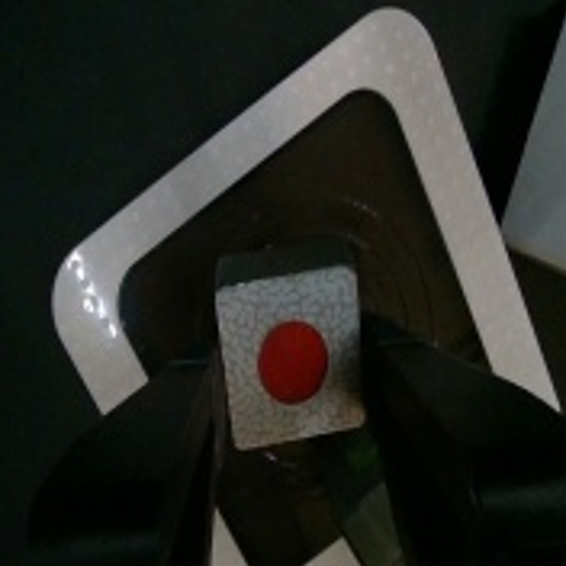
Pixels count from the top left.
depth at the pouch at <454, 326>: Not in the image
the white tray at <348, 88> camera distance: 191mm
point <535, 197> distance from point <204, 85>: 138mm
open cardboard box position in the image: Not in this picture
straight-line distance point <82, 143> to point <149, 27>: 43mm
